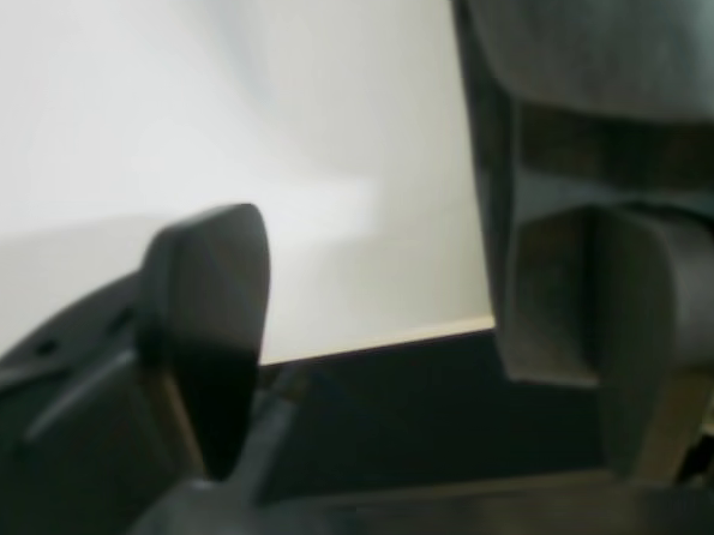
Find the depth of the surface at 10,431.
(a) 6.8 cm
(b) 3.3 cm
a
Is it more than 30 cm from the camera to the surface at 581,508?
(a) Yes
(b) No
a
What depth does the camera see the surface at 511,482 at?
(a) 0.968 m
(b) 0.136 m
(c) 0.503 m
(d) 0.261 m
c
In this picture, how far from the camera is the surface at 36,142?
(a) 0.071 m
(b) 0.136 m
b
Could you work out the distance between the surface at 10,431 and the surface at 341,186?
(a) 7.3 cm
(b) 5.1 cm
a
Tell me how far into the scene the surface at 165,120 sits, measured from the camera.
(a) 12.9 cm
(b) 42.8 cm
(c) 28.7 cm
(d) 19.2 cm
a
